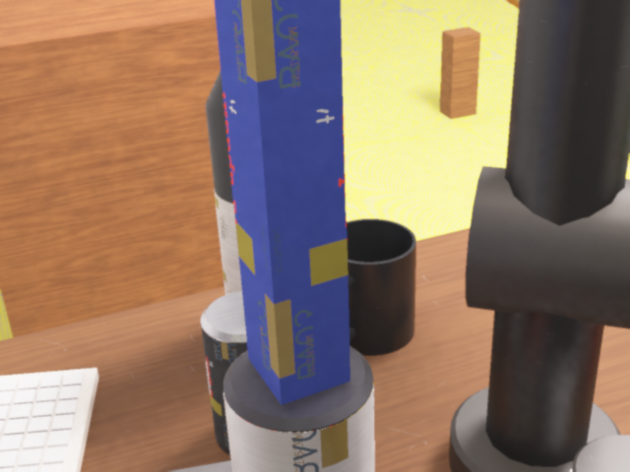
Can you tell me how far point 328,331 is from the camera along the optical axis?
0.401 meters

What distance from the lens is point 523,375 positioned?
0.593 metres

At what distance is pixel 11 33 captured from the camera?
1872 millimetres

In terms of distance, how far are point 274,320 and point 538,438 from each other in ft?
1.001

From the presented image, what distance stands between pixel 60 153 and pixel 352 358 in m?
1.642

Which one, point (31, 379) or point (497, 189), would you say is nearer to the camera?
point (497, 189)

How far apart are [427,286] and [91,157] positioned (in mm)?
1269

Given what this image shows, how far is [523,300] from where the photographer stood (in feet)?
1.815

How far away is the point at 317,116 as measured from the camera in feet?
1.144

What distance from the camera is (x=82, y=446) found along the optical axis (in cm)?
70.0

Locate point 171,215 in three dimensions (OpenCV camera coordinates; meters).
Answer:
(-0.348, -0.049, 2.124)

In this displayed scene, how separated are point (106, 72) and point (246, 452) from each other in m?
1.616

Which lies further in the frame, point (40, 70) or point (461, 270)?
point (40, 70)

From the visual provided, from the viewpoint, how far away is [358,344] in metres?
0.799

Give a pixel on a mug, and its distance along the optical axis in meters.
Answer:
(381, 285), 0.766 meters

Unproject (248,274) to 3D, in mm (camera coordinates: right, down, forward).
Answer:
(-31, 18, 403)

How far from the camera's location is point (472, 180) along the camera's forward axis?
298.6cm

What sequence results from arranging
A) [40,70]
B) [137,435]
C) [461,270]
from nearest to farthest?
[137,435]
[461,270]
[40,70]
